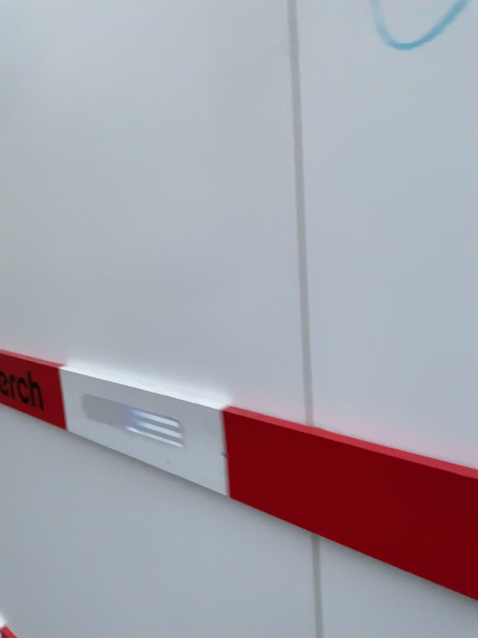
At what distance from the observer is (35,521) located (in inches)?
58.5

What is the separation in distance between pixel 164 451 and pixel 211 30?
0.67 m

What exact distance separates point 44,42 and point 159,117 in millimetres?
401

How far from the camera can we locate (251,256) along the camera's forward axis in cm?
76

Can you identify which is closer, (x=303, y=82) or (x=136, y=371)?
(x=303, y=82)

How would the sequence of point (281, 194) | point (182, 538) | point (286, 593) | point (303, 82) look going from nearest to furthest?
point (303, 82), point (281, 194), point (286, 593), point (182, 538)

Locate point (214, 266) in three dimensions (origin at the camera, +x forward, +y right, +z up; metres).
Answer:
(0.81, -0.04, 0.07)

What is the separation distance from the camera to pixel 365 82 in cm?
60

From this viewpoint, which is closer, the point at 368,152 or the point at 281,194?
the point at 368,152

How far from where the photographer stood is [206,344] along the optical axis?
850mm

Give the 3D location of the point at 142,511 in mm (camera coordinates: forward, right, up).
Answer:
(1071, -193, -400)

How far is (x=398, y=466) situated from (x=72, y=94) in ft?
2.84

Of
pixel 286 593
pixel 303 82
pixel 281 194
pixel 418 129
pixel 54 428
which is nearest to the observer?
pixel 418 129

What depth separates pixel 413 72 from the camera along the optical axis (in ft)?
1.83

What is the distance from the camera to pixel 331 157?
64 centimetres

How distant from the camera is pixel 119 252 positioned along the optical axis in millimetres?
967

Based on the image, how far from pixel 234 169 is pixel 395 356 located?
0.34 meters

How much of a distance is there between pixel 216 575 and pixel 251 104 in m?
0.77

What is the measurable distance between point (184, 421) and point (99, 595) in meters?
0.67

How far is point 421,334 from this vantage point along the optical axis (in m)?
0.60

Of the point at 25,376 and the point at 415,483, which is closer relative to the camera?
the point at 415,483

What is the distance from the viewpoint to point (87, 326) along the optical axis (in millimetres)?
1095

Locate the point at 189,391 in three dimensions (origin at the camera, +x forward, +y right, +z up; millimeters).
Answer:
(897, -82, -134)
